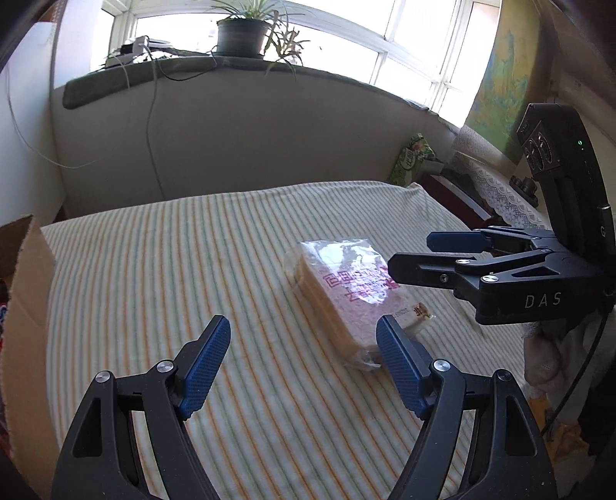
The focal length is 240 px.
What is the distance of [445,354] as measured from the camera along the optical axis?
18.0cm

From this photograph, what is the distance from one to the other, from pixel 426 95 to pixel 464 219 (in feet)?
5.060

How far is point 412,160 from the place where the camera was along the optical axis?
79.6 centimetres

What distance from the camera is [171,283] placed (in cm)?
18.0

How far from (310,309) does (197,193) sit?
0.536 meters

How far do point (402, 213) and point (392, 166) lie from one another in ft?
2.096

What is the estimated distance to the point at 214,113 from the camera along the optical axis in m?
0.462

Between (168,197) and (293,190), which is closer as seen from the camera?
(293,190)

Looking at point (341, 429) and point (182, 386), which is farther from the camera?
point (341, 429)

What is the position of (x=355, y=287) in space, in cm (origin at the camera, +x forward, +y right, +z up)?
(16.7, 3.8, -2.3)

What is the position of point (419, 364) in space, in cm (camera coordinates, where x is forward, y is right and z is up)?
(7.3, 4.3, -4.0)

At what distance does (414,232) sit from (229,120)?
1.598 ft

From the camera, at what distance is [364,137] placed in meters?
0.712

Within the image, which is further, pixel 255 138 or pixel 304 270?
pixel 255 138

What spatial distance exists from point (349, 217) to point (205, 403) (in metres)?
0.263

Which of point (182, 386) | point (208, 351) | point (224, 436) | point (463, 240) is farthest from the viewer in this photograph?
point (463, 240)

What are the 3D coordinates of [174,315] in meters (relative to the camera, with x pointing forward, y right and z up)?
(0.161, -0.100, -0.047)

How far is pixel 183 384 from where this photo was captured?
6.4cm

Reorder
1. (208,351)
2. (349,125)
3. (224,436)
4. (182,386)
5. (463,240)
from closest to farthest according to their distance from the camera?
(182,386)
(208,351)
(224,436)
(463,240)
(349,125)

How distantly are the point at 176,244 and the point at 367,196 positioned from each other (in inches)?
11.07

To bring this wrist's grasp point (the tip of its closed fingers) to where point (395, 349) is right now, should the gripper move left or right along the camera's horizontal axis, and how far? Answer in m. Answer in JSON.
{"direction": "right", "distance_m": 0.039}

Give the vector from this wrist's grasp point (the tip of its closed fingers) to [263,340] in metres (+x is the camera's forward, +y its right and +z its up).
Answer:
(0.037, -0.029, -0.028)

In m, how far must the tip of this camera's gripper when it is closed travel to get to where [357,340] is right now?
0.041

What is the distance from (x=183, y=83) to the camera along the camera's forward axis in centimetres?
37.3

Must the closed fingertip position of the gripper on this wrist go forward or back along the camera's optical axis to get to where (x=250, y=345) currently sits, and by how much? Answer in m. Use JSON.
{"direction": "forward", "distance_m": 0.031}

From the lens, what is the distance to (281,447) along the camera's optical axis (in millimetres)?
111

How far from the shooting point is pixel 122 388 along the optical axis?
5.5 centimetres
